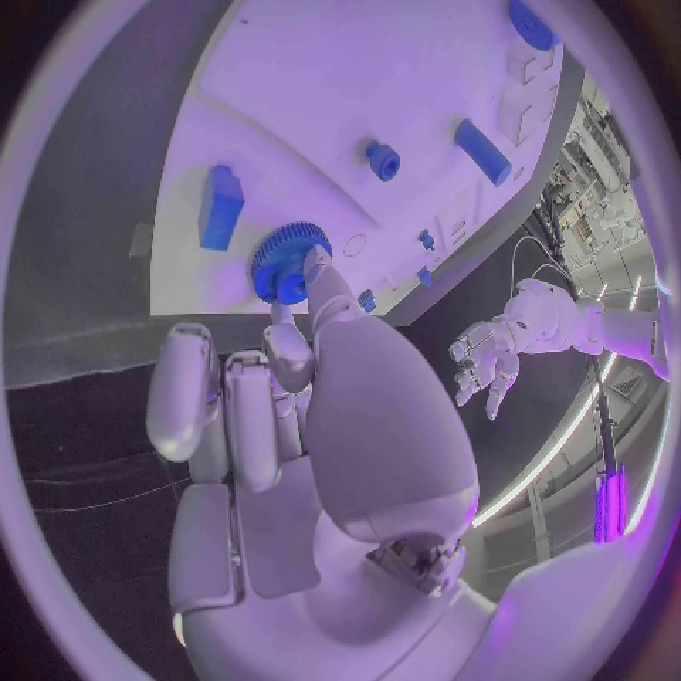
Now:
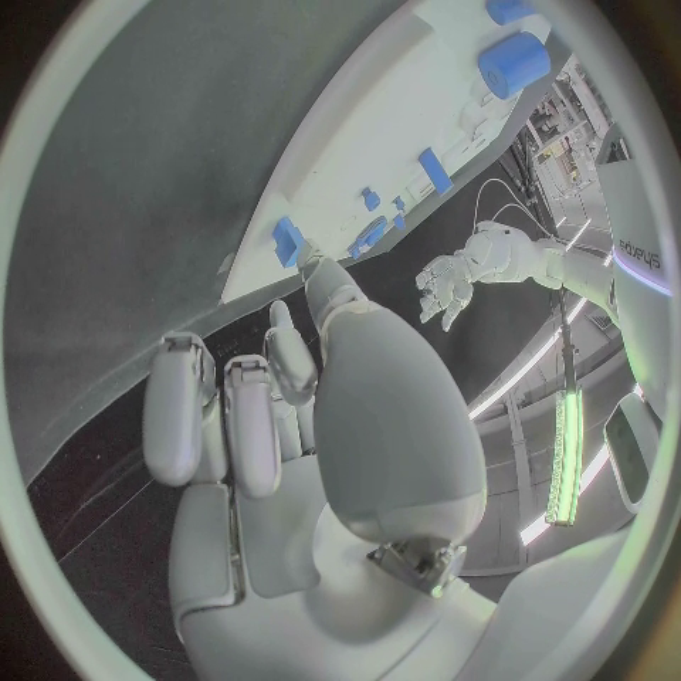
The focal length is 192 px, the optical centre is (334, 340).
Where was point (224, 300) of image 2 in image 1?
[155, 310]
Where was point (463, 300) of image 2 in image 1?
[510, 375]
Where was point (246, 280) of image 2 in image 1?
[183, 288]
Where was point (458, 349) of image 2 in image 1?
[483, 439]
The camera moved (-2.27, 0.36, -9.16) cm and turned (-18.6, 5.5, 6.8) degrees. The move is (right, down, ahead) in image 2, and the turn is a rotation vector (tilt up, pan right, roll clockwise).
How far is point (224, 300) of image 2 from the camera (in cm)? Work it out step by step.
In image 1: (155, 310)
Lens distortion: too large to triangulate
Depth by eye ≈ 16.2 cm
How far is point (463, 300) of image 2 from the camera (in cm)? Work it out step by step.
In image 1: (510, 375)
Lens distortion: too large to triangulate
Depth by eye ≈ 31.5 cm
